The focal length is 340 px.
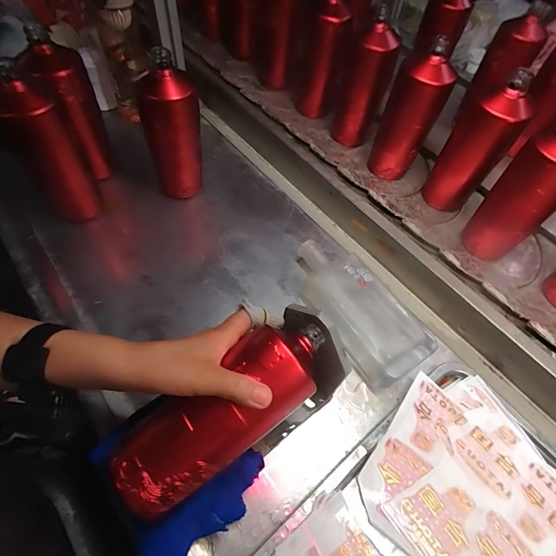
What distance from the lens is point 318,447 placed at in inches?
15.78

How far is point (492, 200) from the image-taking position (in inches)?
19.77

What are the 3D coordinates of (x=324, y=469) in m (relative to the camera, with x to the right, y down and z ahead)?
(0.052, 0.215, 0.387)

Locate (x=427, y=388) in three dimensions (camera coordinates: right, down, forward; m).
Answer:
(0.188, 0.139, 0.431)

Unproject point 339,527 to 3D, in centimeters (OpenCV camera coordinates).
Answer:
(6.2, 25.1, 34.4)

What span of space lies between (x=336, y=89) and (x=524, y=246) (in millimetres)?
468

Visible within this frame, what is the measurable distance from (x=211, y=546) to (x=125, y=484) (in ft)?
0.434

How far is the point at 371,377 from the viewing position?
1.469ft

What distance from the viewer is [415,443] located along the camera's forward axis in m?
0.402

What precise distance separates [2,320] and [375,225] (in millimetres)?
497

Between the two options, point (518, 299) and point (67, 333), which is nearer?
point (67, 333)

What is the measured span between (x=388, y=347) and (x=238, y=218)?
324 mm

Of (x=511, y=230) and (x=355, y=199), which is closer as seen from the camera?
(x=511, y=230)

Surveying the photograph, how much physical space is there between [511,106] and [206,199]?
1.577 ft

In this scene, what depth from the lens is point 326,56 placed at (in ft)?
2.312

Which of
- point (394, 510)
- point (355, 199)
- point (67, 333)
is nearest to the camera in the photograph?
point (67, 333)

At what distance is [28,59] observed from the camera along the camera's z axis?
1.478 feet

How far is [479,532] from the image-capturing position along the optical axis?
362 mm

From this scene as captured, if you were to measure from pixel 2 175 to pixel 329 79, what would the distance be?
64.0 cm

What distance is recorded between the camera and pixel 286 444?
1.302ft

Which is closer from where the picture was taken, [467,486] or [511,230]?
[467,486]

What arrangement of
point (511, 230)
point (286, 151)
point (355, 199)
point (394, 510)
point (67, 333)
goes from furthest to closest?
point (286, 151) → point (355, 199) → point (511, 230) → point (394, 510) → point (67, 333)

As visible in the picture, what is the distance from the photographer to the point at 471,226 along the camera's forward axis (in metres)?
0.550
